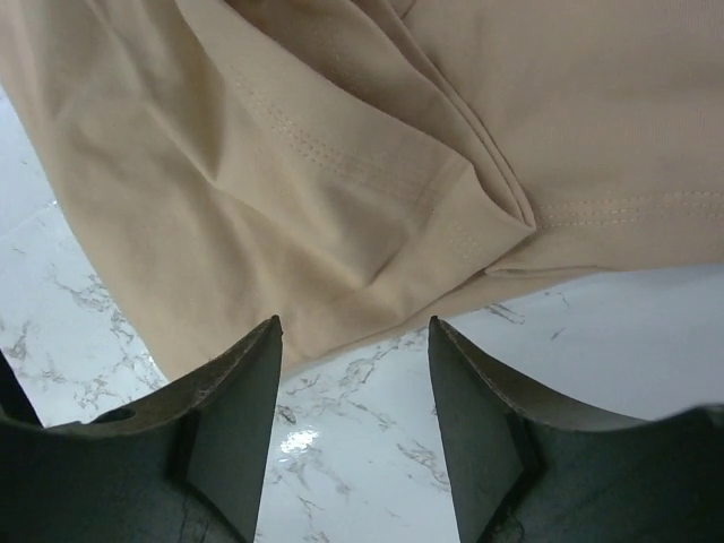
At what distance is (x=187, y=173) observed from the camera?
19.5cm

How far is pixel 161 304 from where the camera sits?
214 millimetres

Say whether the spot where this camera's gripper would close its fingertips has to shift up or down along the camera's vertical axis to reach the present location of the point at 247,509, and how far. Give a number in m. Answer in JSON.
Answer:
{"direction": "down", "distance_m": 0.036}

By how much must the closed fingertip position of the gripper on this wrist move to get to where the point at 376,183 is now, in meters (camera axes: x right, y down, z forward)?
(0.007, -0.051, 0.000)

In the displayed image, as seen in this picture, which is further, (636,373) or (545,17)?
(636,373)

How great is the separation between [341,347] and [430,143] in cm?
10.3

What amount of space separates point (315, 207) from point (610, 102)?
0.320 ft

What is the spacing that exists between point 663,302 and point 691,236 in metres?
0.029

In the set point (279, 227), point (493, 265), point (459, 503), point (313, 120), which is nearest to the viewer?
point (459, 503)

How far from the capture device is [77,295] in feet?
0.894

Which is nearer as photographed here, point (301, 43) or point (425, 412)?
point (301, 43)

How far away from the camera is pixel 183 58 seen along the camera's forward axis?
0.171 m

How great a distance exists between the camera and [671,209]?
0.132 m

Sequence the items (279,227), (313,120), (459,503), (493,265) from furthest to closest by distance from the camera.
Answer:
(279,227)
(493,265)
(313,120)
(459,503)

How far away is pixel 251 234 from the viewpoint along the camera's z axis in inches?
7.88

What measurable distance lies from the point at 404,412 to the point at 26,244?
0.256m

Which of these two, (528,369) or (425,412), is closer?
(528,369)

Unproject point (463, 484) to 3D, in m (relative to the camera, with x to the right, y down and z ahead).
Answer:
(0.025, 0.051, 0.105)

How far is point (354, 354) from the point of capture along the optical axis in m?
0.207

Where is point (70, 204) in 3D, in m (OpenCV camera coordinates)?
(-0.134, -0.032, 0.203)

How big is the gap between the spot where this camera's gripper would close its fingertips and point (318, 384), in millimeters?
81

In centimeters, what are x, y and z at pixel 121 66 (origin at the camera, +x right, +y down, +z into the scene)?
(-9.6, -8.3, 17.5)

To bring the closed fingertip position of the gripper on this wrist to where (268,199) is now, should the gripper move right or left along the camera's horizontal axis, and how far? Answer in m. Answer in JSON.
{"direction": "left", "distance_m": 0.034}

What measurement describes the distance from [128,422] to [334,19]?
125 millimetres

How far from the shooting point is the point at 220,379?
0.096 m

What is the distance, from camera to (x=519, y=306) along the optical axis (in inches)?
6.75

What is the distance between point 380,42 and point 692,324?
0.460 feet
